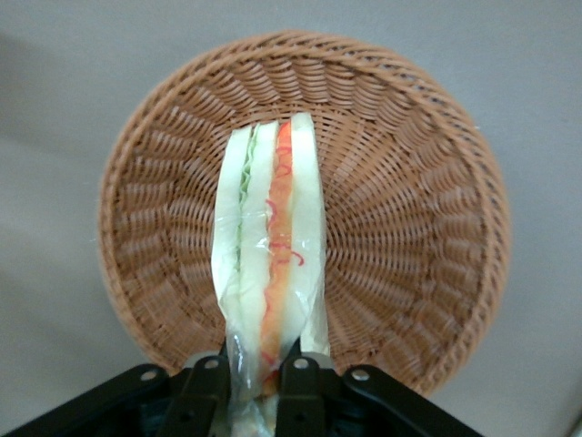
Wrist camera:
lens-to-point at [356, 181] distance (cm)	27.2
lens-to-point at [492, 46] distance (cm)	25.4
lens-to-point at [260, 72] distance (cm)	23.6
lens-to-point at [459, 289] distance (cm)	25.4
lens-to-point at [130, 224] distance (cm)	27.5
